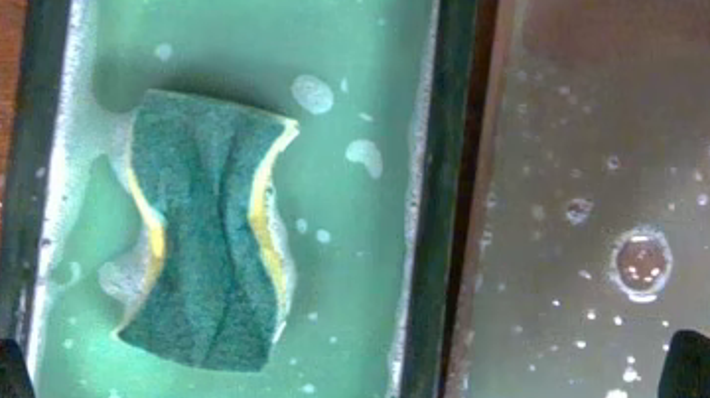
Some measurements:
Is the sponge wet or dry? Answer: Wet
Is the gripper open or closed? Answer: The gripper is open.
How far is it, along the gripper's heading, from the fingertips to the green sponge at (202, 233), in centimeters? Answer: 16.0 centimetres
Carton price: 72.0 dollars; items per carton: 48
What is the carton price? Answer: The carton price is 72.0 dollars.
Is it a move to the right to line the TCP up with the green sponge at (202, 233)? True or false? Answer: false
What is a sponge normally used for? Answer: Scrubbing and cleaning
